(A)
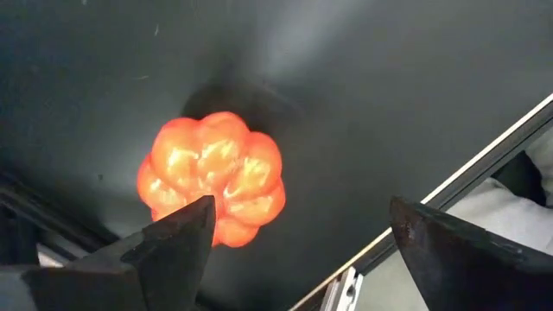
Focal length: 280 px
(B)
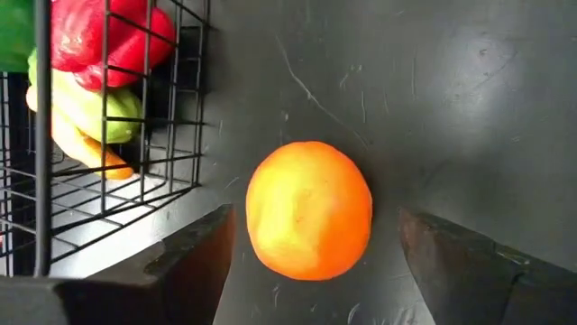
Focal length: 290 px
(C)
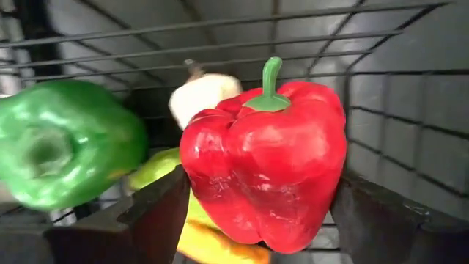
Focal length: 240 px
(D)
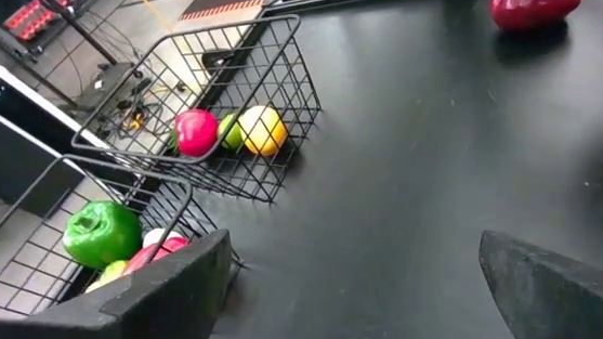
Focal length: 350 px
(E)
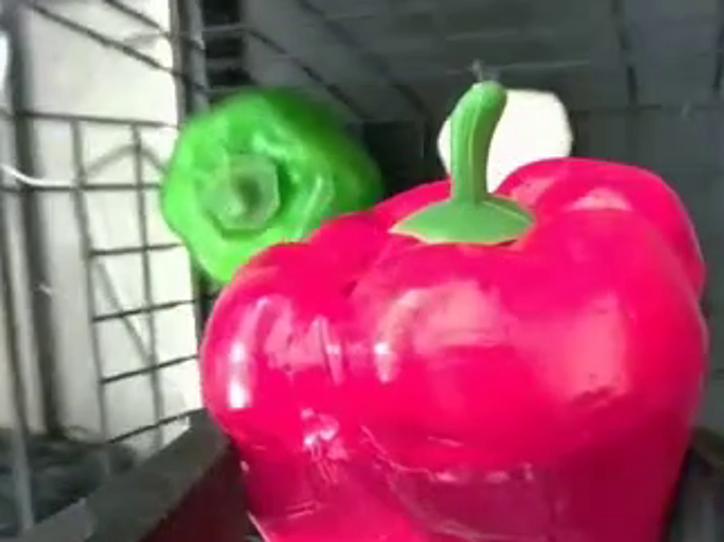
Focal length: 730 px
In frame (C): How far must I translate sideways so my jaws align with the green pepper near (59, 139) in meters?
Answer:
0.105 m to the left.
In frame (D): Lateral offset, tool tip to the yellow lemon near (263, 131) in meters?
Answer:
0.089 m to the left.
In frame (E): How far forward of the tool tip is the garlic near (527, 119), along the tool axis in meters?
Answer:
0.162 m.
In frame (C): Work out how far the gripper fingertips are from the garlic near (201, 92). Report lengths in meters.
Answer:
0.065 m.
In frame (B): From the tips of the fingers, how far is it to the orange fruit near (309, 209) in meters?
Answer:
0.017 m.
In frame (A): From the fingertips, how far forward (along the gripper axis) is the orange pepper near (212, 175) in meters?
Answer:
0.024 m.
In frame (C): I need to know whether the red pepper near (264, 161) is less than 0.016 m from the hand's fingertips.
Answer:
No.
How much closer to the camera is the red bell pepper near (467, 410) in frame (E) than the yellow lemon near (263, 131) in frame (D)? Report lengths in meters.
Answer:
0.357 m.
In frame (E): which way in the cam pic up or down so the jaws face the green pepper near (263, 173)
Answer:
Up.
